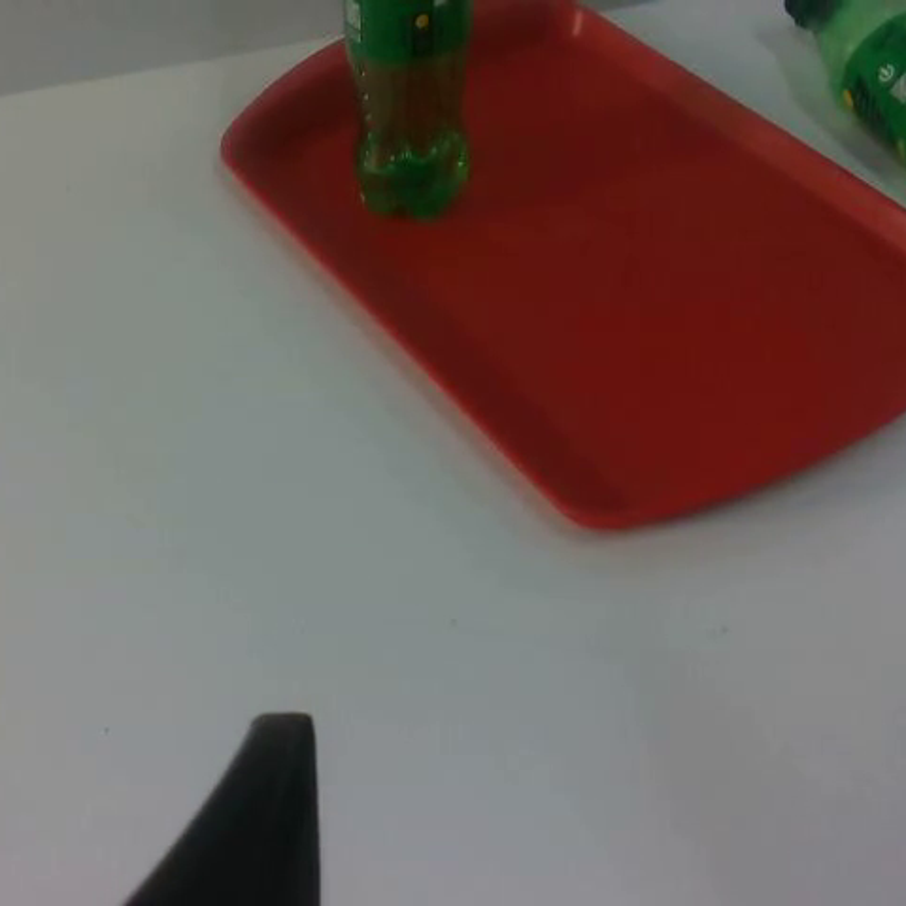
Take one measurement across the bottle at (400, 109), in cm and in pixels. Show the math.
Real size ≈ 5.0 cm
Edge pixels: (361, 109), (461, 109)
Apparent size = 461 − 361 = 100 px
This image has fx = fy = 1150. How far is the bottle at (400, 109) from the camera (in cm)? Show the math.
Depth = focal length × real size ÷ apparent size = 1150 × 5.0 ÷ 100 = 57.5 cm
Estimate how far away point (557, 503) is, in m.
0.478
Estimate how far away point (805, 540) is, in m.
0.476
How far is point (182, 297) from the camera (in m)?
0.591
